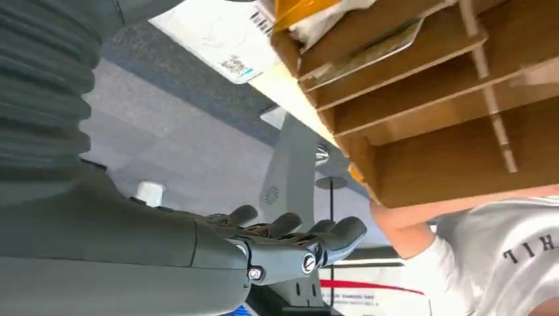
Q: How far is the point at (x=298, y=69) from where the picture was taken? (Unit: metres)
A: ~0.20 metres
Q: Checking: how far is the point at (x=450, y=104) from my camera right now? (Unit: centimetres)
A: ~22 centimetres
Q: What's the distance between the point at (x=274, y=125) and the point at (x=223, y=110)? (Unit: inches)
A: ~12 inches
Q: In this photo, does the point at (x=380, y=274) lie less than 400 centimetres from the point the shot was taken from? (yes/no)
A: no
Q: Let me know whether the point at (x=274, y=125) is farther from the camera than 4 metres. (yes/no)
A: no
